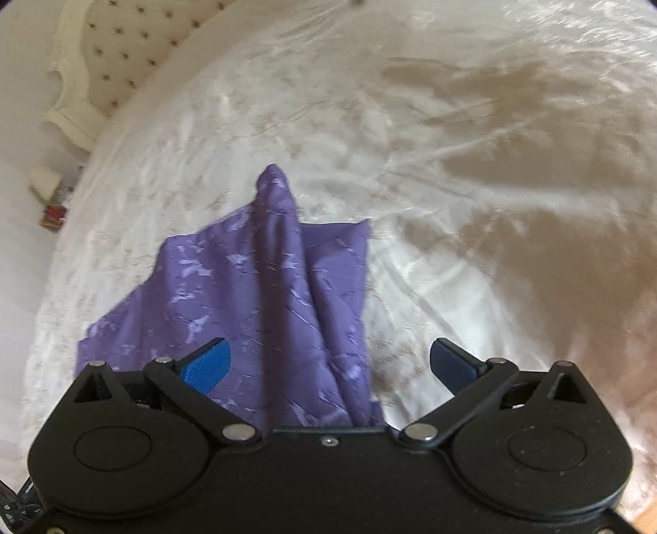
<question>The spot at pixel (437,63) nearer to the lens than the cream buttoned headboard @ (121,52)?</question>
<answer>yep</answer>
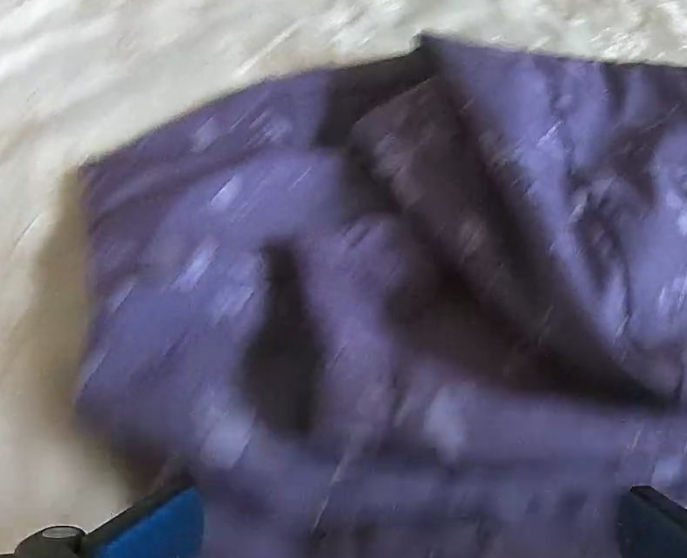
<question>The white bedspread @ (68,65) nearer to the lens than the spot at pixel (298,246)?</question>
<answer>nope</answer>
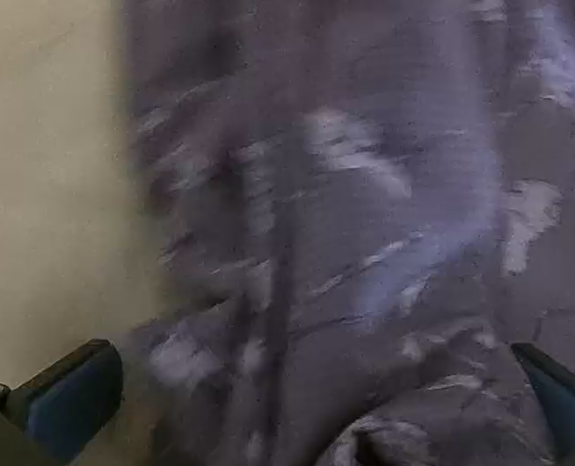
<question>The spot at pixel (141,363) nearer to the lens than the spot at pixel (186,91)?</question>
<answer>yep</answer>
